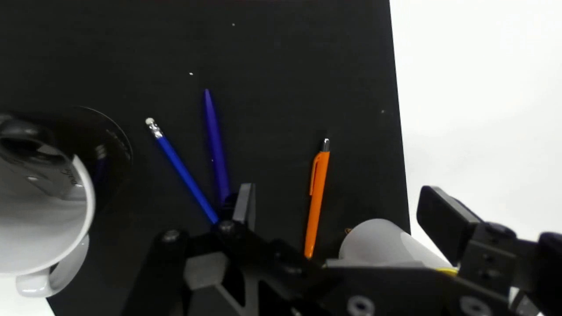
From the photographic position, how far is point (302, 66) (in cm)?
27.6

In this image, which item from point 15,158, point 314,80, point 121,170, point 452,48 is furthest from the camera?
point 452,48

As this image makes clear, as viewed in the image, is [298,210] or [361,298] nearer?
[361,298]

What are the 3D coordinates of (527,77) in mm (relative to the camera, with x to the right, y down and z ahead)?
(281, -90, 336)

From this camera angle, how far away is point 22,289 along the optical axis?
0.183 meters

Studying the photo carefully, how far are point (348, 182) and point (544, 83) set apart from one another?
25.8cm

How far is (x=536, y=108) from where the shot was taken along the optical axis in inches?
13.76

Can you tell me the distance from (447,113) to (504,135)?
8.6 cm

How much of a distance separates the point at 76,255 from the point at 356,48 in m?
0.297

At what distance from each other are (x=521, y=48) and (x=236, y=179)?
1.101 feet

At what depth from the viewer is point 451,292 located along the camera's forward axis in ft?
0.251

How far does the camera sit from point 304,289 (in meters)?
0.079

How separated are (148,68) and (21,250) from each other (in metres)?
0.154

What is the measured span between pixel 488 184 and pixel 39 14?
47.2 centimetres

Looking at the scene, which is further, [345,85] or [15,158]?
[345,85]

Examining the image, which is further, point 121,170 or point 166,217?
point 166,217

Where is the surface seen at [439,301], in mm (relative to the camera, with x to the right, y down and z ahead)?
(41, 36, 75)

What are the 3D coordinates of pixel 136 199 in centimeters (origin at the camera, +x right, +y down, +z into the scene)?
(-12.5, 3.8, 26.9)

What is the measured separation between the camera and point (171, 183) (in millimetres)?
273

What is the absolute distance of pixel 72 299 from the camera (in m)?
0.278

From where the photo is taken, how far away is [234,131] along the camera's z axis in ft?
0.903

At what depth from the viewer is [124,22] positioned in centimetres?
23.7

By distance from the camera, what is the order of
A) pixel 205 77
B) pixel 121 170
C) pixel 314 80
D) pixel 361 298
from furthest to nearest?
pixel 314 80 > pixel 205 77 > pixel 121 170 > pixel 361 298
